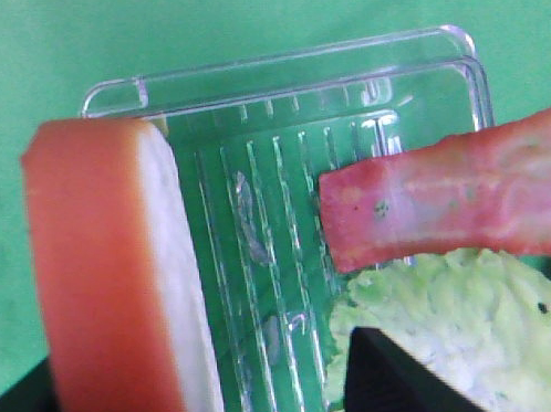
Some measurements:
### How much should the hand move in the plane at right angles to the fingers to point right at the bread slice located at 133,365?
12 mm left, 30 mm up

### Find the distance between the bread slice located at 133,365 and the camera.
72 mm

